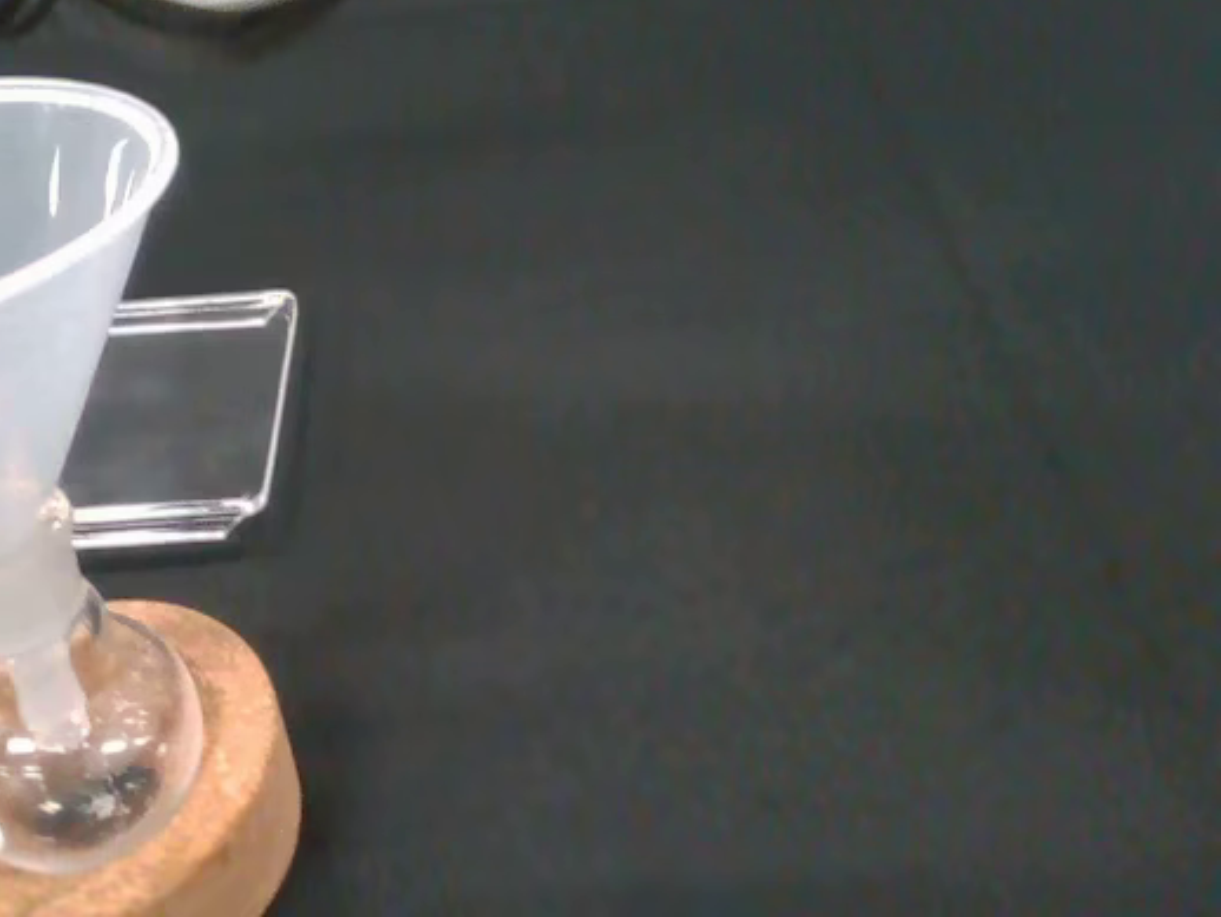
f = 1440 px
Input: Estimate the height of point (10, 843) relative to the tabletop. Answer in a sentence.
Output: Its height is 3.5 centimetres.
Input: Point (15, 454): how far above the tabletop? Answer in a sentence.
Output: It's 12.0 centimetres up.
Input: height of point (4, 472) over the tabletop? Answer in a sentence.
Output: Its height is 11.7 centimetres.
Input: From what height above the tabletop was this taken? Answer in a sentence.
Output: It's 26.1 centimetres up.
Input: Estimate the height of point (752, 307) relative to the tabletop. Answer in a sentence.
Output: It's 0.0 centimetres up.
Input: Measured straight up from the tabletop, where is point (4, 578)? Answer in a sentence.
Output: It's 8.8 centimetres up.
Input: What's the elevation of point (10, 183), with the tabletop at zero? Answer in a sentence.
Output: Its height is 13.8 centimetres.
